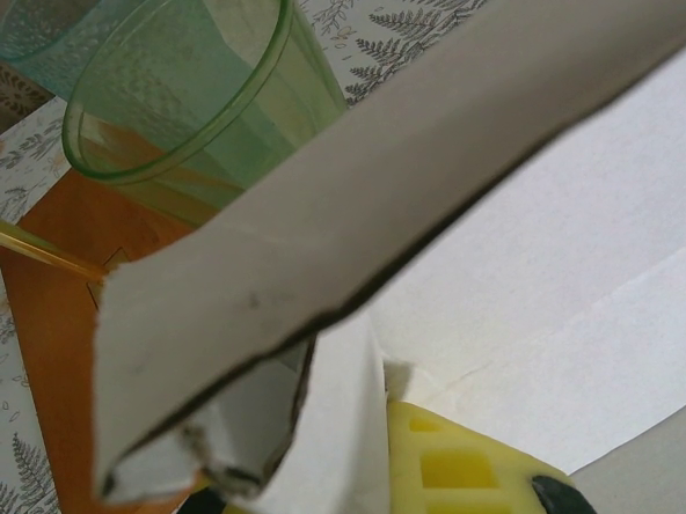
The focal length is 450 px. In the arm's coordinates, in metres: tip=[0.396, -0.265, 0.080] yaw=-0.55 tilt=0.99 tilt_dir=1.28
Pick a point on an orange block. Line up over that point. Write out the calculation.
Orange block: pixel (57, 333)
Going straight down, the gripper lands at: (450, 452)
Error right in the image ~ -0.185 m
Error up in the image ~ 0.059 m
Image right, in the arm's axes = (cos(yaw), sin(yaw)) = (cos(-0.55), sin(-0.55)) = (0.853, -0.523)
Image up, in the arm's axes = (-sin(yaw), cos(yaw)) = (0.523, 0.853)
Move = error right * image right + error up * image up = -0.185 * (0.853, -0.523) + 0.059 * (0.523, 0.853) = (-0.127, 0.147) m
Target = tip + move = (0.396, -0.265) + (-0.127, 0.147) = (0.269, -0.118) m
Length of the move = sqrt((-0.127)**2 + 0.147**2) = 0.194 m
Lined up already (within 0.02 m)? 0.194 >= 0.02, so no
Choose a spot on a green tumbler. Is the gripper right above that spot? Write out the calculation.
Green tumbler: pixel (187, 90)
Going straight down, the gripper lands at: (450, 452)
Error right in the image ~ -0.076 m
Error up in the image ~ 0.127 m
Image right, in the arm's axes = (cos(yaw), sin(yaw)) = (cos(-0.55), sin(-0.55)) = (0.853, -0.523)
Image up, in the arm's axes = (-sin(yaw), cos(yaw)) = (0.523, 0.853)
Move = error right * image right + error up * image up = -0.076 * (0.853, -0.523) + 0.127 * (0.523, 0.853) = (0.002, 0.148) m
Target = tip + move = (0.396, -0.265) + (0.002, 0.148) = (0.398, -0.117) m
Length of the move = sqrt(0.002**2 + 0.148**2) = 0.148 m
Lined up (within 0.02 m)? 0.148 >= 0.02, so no
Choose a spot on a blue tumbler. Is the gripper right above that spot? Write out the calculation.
Blue tumbler: pixel (45, 22)
Going straight down, the gripper lands at: (450, 452)
Error right in the image ~ -0.113 m
Error up in the image ~ 0.142 m
Image right, in the arm's axes = (cos(yaw), sin(yaw)) = (cos(-0.55), sin(-0.55)) = (0.853, -0.523)
Image up, in the arm's axes = (-sin(yaw), cos(yaw)) = (0.523, 0.853)
Move = error right * image right + error up * image up = -0.113 * (0.853, -0.523) + 0.142 * (0.523, 0.853) = (-0.022, 0.180) m
Target = tip + move = (0.396, -0.265) + (-0.022, 0.180) = (0.374, -0.085) m
Length of the move = sqrt((-0.022)**2 + 0.180**2) = 0.181 m
Lined up (within 0.02 m)? 0.181 >= 0.02, so no
